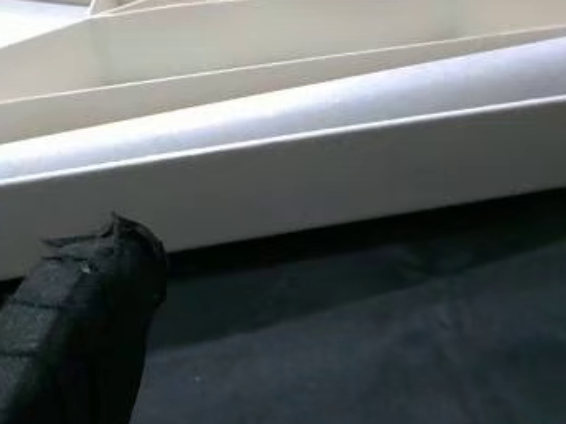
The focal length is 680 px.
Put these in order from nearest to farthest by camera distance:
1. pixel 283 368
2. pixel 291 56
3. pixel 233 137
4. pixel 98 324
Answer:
pixel 98 324, pixel 283 368, pixel 233 137, pixel 291 56

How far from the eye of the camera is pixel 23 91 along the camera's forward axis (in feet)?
0.909

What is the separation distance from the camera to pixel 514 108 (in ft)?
0.630

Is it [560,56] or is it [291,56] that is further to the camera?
[291,56]

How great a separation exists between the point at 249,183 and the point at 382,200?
0.134ft

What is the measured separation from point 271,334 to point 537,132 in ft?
0.323

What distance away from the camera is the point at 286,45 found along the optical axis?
0.973 feet

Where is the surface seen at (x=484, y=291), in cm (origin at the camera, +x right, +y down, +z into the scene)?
(5.5, 2.2, 18.1)

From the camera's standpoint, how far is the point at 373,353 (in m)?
0.170

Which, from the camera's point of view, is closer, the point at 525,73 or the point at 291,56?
the point at 525,73

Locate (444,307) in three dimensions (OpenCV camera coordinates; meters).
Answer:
(0.043, 0.026, 0.179)

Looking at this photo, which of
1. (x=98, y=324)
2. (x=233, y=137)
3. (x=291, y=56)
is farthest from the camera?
(x=291, y=56)

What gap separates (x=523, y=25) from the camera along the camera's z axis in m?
0.284

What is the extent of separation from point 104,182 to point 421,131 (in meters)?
0.091

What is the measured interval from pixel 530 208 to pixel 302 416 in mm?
100

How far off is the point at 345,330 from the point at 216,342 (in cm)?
3.4

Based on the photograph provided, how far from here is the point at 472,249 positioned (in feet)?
0.637

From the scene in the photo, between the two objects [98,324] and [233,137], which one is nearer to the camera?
[98,324]

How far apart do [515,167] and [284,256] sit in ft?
0.250

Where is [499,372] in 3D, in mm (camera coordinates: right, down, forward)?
(52, 39, 160)

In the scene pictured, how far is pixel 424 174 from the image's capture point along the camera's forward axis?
20.2 cm

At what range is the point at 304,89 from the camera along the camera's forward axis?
0.213m

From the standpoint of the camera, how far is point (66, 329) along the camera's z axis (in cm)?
7.1
